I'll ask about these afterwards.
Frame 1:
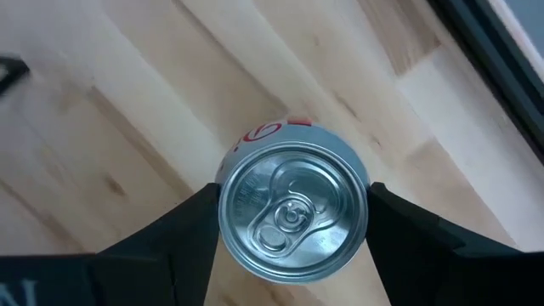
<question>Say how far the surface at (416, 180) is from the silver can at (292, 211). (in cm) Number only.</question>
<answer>16.7</answer>
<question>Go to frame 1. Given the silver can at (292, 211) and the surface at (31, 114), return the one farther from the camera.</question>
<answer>surface at (31, 114)</answer>
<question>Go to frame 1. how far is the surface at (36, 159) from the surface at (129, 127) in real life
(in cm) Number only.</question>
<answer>8.6</answer>
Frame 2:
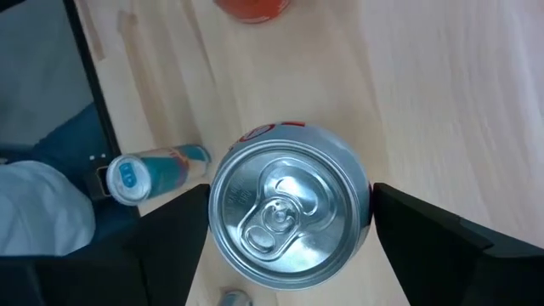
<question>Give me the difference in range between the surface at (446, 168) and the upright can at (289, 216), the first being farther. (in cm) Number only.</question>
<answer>9.3</answer>
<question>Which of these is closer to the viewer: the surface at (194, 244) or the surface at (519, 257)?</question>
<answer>surface at (519, 257)</answer>
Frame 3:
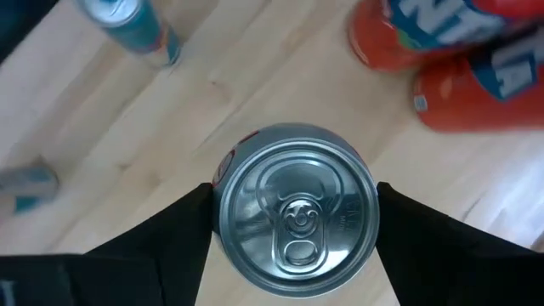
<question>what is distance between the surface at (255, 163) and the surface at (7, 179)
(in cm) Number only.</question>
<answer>31.8</answer>
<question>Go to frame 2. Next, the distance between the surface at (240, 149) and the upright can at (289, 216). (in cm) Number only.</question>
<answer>2.9</answer>
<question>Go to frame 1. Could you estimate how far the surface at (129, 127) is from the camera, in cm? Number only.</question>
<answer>22.4</answer>
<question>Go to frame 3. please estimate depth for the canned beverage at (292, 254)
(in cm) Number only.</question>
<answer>9.2</answer>
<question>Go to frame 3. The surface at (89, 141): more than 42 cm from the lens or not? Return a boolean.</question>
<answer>false</answer>
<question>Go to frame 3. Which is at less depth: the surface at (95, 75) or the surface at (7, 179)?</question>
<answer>surface at (7, 179)</answer>
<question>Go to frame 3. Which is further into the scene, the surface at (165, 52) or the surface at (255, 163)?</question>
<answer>surface at (165, 52)</answer>
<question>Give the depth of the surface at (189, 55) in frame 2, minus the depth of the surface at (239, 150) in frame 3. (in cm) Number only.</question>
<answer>29.4</answer>
